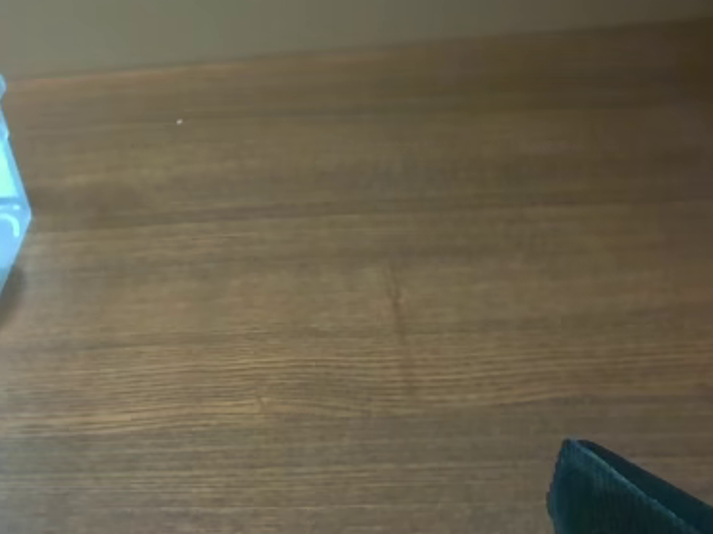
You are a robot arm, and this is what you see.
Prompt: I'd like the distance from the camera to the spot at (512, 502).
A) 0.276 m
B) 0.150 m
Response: A

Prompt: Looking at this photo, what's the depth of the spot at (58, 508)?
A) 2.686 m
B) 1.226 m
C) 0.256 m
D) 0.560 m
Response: C

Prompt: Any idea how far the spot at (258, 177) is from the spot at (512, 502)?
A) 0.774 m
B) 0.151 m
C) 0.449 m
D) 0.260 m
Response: D

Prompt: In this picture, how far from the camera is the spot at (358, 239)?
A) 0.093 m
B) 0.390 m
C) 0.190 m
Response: B

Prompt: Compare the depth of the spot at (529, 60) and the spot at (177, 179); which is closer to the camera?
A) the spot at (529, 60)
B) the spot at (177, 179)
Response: B

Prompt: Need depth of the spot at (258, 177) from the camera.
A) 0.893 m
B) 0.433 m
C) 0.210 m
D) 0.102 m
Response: B

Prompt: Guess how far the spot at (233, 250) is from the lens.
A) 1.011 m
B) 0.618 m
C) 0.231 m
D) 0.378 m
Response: D

